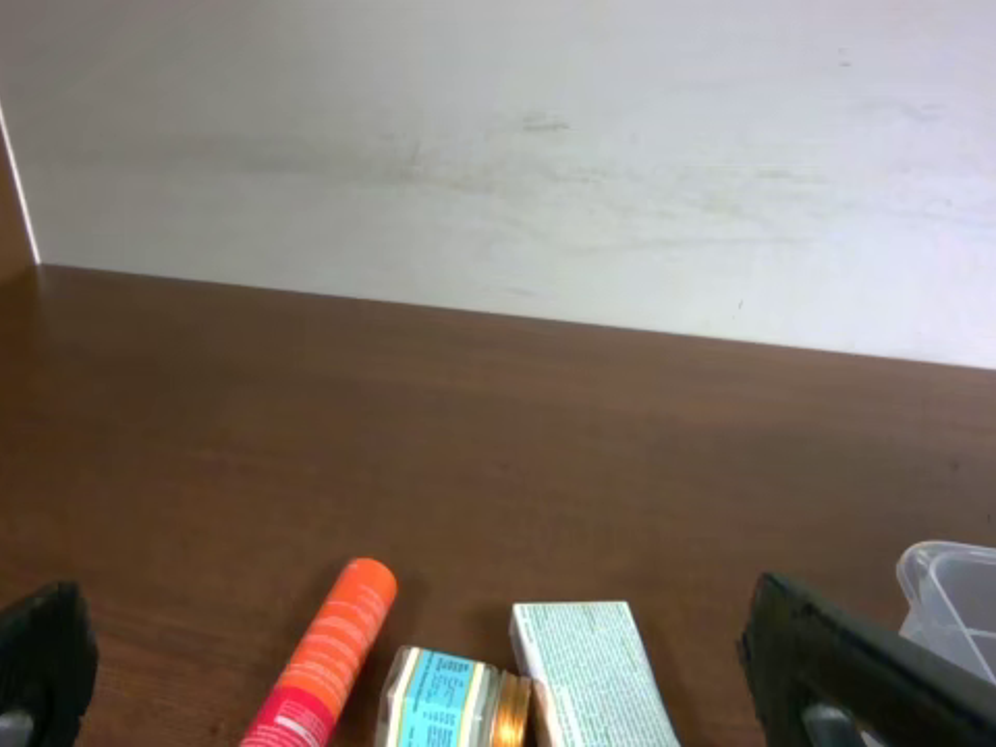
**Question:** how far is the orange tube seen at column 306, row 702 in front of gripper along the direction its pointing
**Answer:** 3.8 inches more.

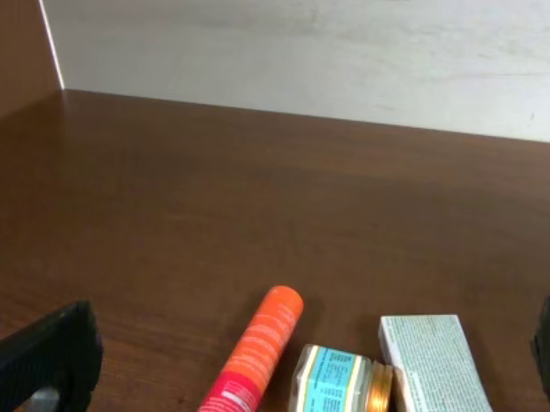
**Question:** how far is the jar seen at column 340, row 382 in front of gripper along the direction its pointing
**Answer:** 3.6 inches more.

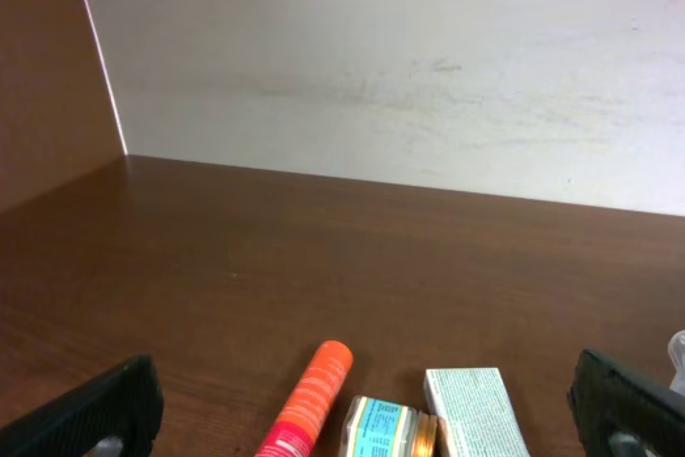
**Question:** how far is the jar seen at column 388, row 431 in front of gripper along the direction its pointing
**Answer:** 3.6 inches more.

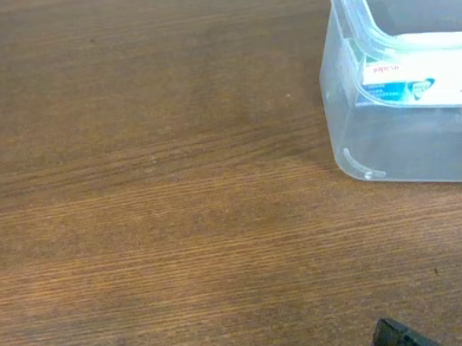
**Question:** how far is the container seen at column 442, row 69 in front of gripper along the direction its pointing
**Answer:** 7.4 inches more.

